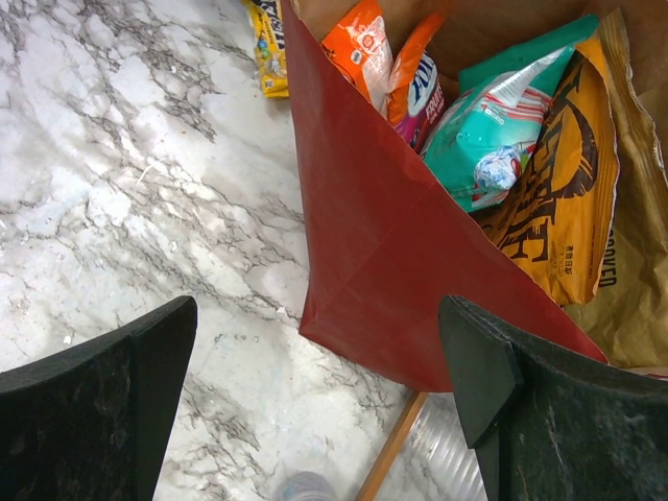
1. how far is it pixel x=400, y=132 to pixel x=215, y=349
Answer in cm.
About 25.9 cm apart.
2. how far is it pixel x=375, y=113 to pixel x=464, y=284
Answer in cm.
About 9.7 cm apart.
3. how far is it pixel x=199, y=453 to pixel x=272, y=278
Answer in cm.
About 17.4 cm apart.
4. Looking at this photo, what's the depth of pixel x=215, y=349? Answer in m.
Roughly 0.391 m.
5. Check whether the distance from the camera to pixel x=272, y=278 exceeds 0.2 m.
yes
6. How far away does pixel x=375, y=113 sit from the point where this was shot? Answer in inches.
It's roughly 7.9 in from the lens.
